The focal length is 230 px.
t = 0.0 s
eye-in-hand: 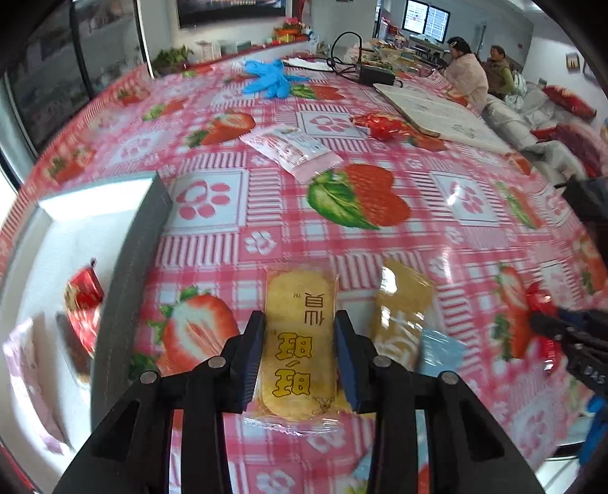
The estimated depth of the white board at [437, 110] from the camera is 0.29 metres.
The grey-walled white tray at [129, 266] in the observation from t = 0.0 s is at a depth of 0.11 metres.
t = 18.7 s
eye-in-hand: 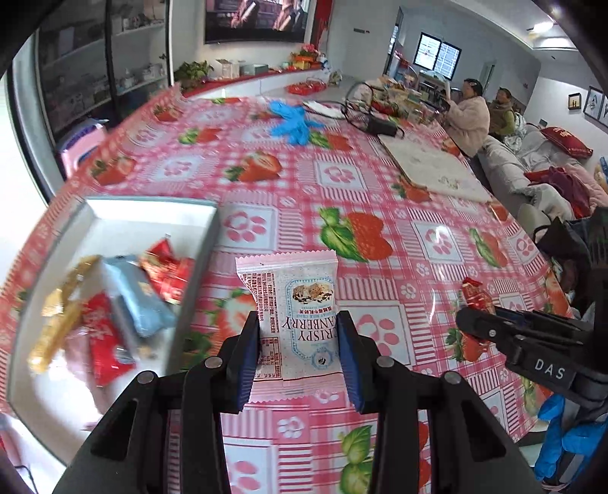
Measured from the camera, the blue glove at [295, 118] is 0.40 metres away.
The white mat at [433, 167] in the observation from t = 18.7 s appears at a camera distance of 0.39 metres.
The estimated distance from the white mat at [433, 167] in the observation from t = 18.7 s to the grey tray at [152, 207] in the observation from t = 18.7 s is 0.49 metres.
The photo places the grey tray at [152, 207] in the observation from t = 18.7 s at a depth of 0.22 metres.
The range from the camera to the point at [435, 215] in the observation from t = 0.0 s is 0.17 metres.
